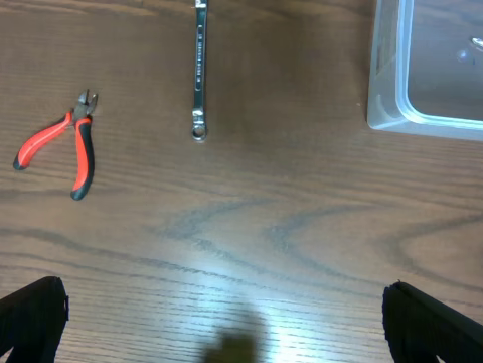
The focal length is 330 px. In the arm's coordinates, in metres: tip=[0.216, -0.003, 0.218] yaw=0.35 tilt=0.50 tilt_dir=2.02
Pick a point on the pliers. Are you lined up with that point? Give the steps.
Pliers: pixel (76, 119)
Going straight down, the gripper lands at: (236, 226)
Offset right in the picture ≈ -0.166 m
Offset up in the picture ≈ 0.106 m
Picture right, in the arm's axes = (cos(yaw), sin(yaw)) = (cos(0.35), sin(0.35)) = (0.939, 0.343)
Picture up, in the arm's axes = (-sin(yaw), cos(yaw)) = (-0.343, 0.939)
Move = offset right * picture right + offset up * picture up = -0.166 * (0.939, 0.343) + 0.106 * (-0.343, 0.939) = (-0.192, 0.043) m
New position = tip + move = (0.216, -0.003) + (-0.192, 0.043) = (0.024, 0.040) m
Length of the move = sqrt((-0.192)^2 + 0.043^2) = 0.197 m
Lined up (within 0.02 m)? 0.197 >= 0.02, so no
